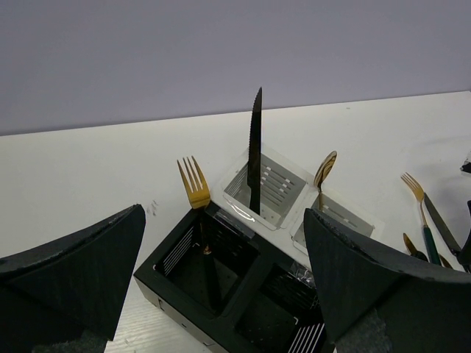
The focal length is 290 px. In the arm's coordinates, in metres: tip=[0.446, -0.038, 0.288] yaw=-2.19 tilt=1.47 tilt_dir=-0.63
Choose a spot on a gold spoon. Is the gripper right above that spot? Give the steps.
Gold spoon: pixel (324, 169)
Going straight down, the gripper lands at: (196, 307)
Offset right in the image: about 0.122 m
Offset up in the image: about 0.119 m
Image right, in the arm's axes = (cos(yaw), sin(yaw)) = (cos(-2.19), sin(-2.19)) = (-0.580, -0.814)
Image up, in the arm's axes = (-sin(yaw), cos(yaw)) = (0.814, -0.580)
Move = offset right * image right + offset up * image up = 0.122 * (-0.580, -0.814) + 0.119 * (0.814, -0.580) = (0.026, -0.168) m
Goal = tip + move = (0.446, -0.038) + (0.026, -0.168) = (0.472, -0.206) m
Distance to move = sqrt(0.026^2 + (-0.168)^2) = 0.170 m
Lined up (within 0.02 m)? 0.170 >= 0.02, so no
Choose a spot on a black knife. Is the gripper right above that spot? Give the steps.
Black knife: pixel (254, 168)
Going straight down, the gripper lands at: (196, 307)
Offset right in the image: about 0.052 m
Offset up in the image: about 0.139 m
Image right, in the arm's axes = (cos(yaw), sin(yaw)) = (cos(-2.19), sin(-2.19)) = (-0.580, -0.814)
Image up, in the arm's axes = (-sin(yaw), cos(yaw)) = (0.814, -0.580)
Move = offset right * image right + offset up * image up = 0.052 * (-0.580, -0.814) + 0.139 * (0.814, -0.580) = (0.083, -0.123) m
Goal = tip + move = (0.446, -0.038) + (0.083, -0.123) = (0.529, -0.161) m
Distance to move = sqrt(0.083^2 + (-0.123)^2) = 0.148 m
Lined up (within 0.02 m)? 0.148 >= 0.02, so no
